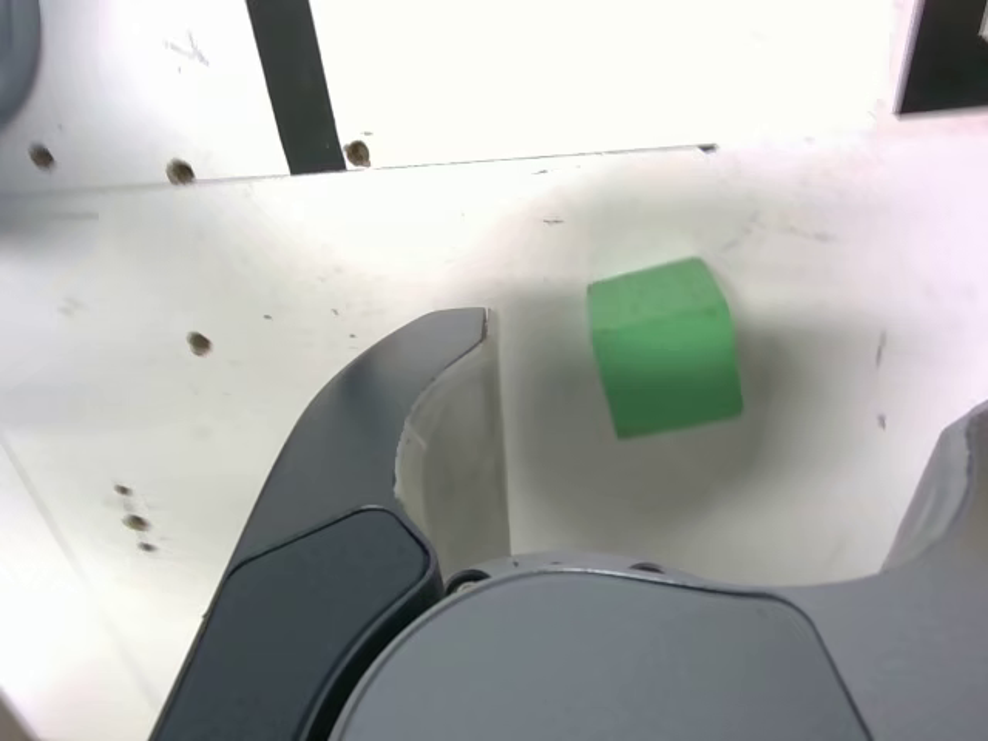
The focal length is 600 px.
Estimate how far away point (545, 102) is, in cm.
18.4
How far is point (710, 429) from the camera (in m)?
0.234
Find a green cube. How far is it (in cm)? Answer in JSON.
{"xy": [664, 348], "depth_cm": 17.9}
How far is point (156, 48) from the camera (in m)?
0.189
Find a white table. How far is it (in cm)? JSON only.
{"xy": [141, 402], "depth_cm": 26.0}
